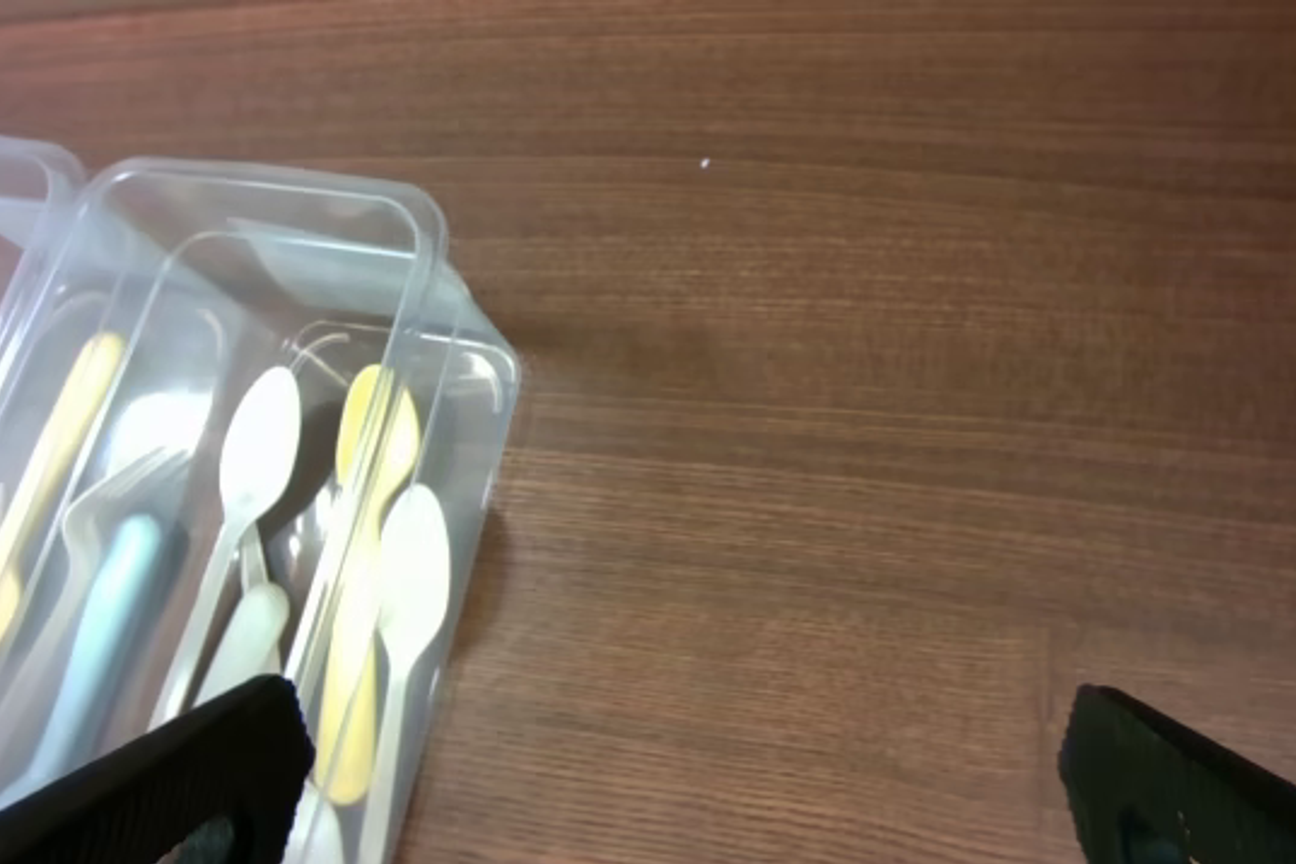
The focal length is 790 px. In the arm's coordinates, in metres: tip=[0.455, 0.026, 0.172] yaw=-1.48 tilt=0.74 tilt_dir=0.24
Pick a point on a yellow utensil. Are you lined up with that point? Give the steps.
Yellow utensil: at (343, 746)
Going straight down, the gripper lands at: (756, 688)
Gap right in the image ~ -0.144 m
Gap up in the image ~ -0.021 m
Image right, in the arm's axes = (cos(yaw), sin(yaw)) = (cos(-1.48), sin(-1.48)) = (0.091, -0.996)
Image up, in the arm's axes = (-sin(yaw), cos(yaw)) = (0.996, 0.091)
Move = gap right * image right + gap up * image up = -0.144 * (0.091, -0.996) + (-0.021) * (0.996, 0.091) = (-0.034, 0.142) m
New position = tip + move = (0.455, 0.026) + (-0.034, 0.142) = (0.421, 0.168) m
Distance to move = sqrt((-0.034)**2 + 0.142**2) = 0.146 m
Lined up (within 0.02 m)? 0.146 >= 0.02, so no
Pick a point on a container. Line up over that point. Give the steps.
Container: at (220, 273)
Going straight down, the gripper lands at: (756, 688)
Gap right in the image ~ -0.199 m
Gap up in the image ~ 0.150 m
Image right, in the arm's axes = (cos(yaw), sin(yaw)) = (cos(-1.48), sin(-1.48)) = (0.091, -0.996)
Image up, in the arm's axes = (-sin(yaw), cos(yaw)) = (0.996, 0.091)
Move = gap right * image right + gap up * image up = -0.199 * (0.091, -0.996) + 0.150 * (0.996, 0.091) = (0.131, 0.212) m
New position = tip + move = (0.455, 0.026) + (0.131, 0.212) = (0.586, 0.238) m
Distance to move = sqrt(0.131**2 + 0.212**2) = 0.249 m
Lined up before moving (within 0.02 m)? 0.249 >= 0.02, so no
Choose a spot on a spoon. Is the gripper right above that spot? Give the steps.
Spoon: at (264, 425)
Going straight down, the gripper lands at: (756, 688)
Gap right in the image ~ -0.189 m
Gap up in the image ~ 0.096 m
Image right, in the arm's axes = (cos(yaw), sin(yaw)) = (cos(-1.48), sin(-1.48)) = (0.091, -0.996)
Image up, in the arm's axes = (-sin(yaw), cos(yaw)) = (0.996, 0.091)
Move = gap right * image right + gap up * image up = -0.189 * (0.091, -0.996) + 0.096 * (0.996, 0.091) = (0.078, 0.197) m
New position = tip + move = (0.455, 0.026) + (0.078, 0.197) = (0.533, 0.223) m
Distance to move = sqrt(0.078**2 + 0.197**2) = 0.212 m
Lined up (within 0.02 m)? 0.212 >= 0.02, so no
